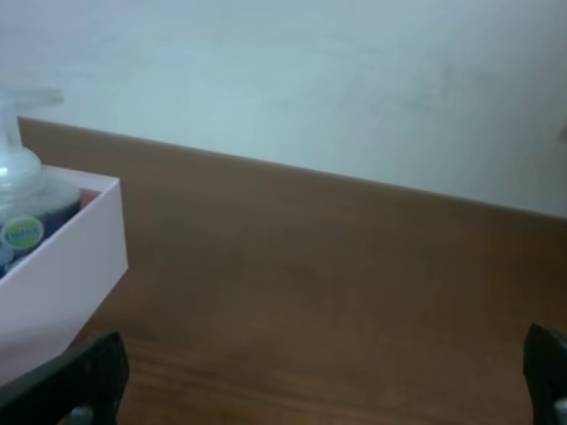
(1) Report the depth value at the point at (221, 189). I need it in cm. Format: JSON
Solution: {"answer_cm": 53.1}
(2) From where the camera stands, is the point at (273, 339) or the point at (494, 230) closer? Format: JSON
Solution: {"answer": "point at (273, 339)"}
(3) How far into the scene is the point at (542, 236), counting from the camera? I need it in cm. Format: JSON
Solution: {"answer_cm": 54.0}
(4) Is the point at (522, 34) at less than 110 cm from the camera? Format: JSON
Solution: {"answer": true}
